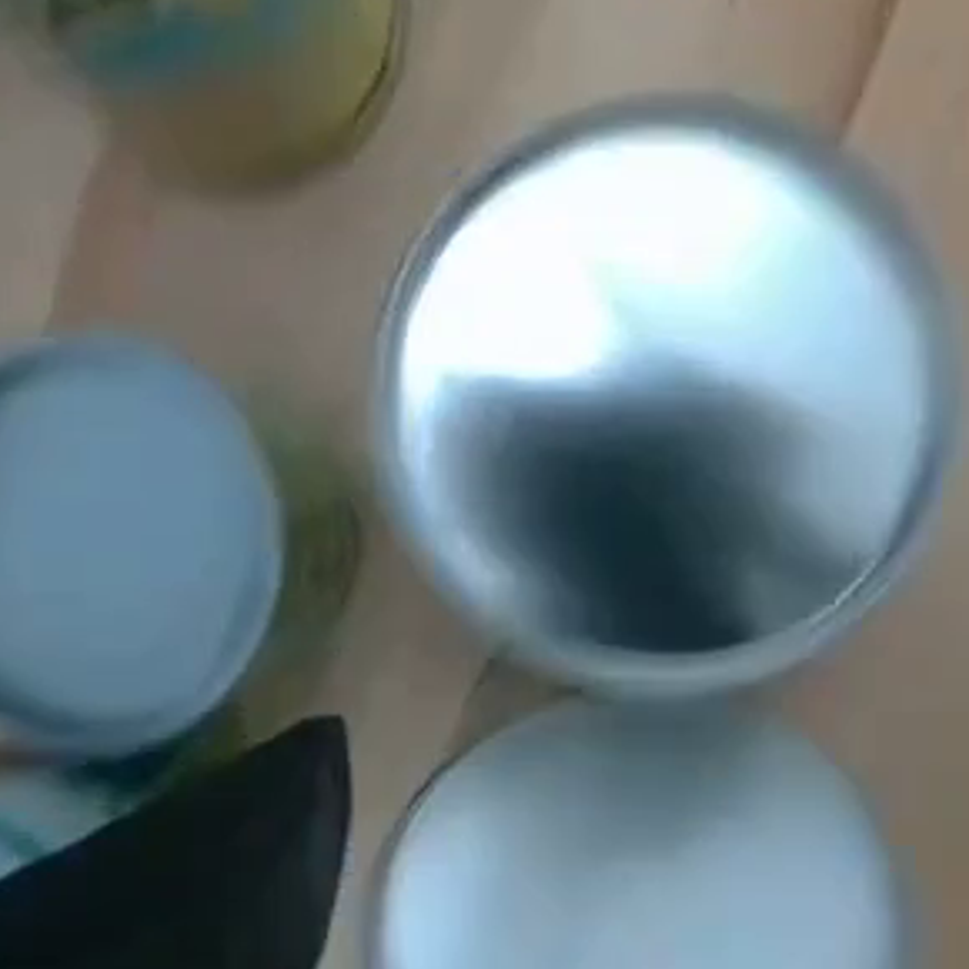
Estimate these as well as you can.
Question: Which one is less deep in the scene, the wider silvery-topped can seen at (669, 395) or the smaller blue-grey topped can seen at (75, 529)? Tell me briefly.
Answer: It looks like the wider silvery-topped can is nearer.

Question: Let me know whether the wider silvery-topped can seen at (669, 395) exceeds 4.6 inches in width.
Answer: No.

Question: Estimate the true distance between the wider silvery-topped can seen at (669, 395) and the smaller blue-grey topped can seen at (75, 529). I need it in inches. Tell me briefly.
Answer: Best guess: 4.1 inches.

